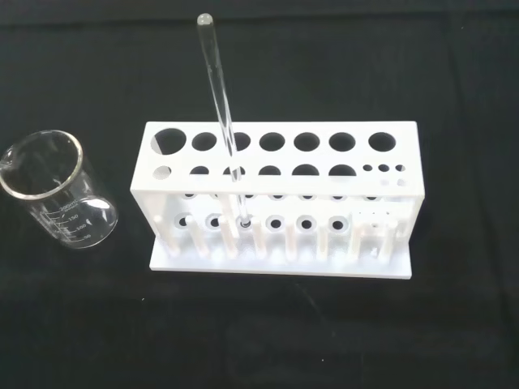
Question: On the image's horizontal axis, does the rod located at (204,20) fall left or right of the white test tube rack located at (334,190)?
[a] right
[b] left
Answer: [b] left

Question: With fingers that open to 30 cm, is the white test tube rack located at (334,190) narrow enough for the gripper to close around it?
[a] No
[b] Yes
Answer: [b] Yes

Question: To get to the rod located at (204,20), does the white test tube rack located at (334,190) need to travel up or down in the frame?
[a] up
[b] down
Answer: [a] up

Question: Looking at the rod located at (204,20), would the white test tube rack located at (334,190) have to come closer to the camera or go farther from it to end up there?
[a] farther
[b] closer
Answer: [b] closer

